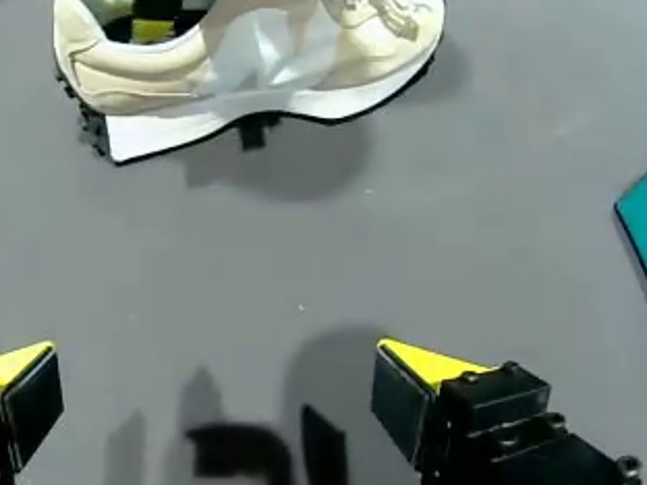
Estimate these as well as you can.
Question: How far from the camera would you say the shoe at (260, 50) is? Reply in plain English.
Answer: From the viewpoint of this photo, the shoe at (260, 50) is 240 mm away.

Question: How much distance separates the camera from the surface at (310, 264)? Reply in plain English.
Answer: The depth of the surface at (310, 264) is 263 mm.

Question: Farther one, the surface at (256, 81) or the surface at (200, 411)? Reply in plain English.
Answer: Comparing how far the surface at (256, 81) and the surface at (200, 411) are from the camera, the farther is the surface at (256, 81).

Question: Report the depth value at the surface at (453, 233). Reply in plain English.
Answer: Relative to the camera, the surface at (453, 233) sits at a depth of 279 mm.

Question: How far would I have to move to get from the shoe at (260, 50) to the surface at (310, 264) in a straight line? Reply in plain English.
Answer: The vector from the shoe at (260, 50) to the surface at (310, 264) has a length of 130 mm.

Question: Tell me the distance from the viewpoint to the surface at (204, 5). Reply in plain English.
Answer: The distance from the camera to the surface at (204, 5) is 215 mm.

